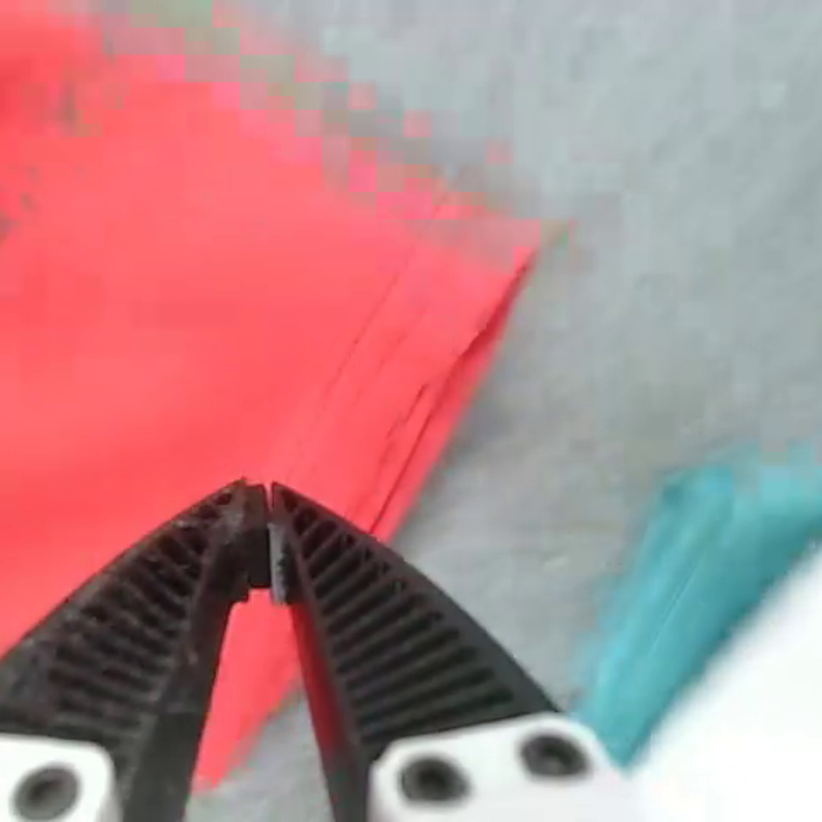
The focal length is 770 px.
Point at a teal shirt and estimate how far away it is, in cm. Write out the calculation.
Position in the image: (708, 548)
Endpoints: (577, 704), (798, 456)
Size in the image = √((798 − 577)² + (704 − 456)²) = 332 px
Actual size ≈ 8.8 cm
Depth = focal length × actual size / size in the image = 770 × 8.8 / 332 = 20.4 cm
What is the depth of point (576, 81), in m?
0.188
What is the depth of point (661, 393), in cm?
20.0
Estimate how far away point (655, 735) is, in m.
0.198
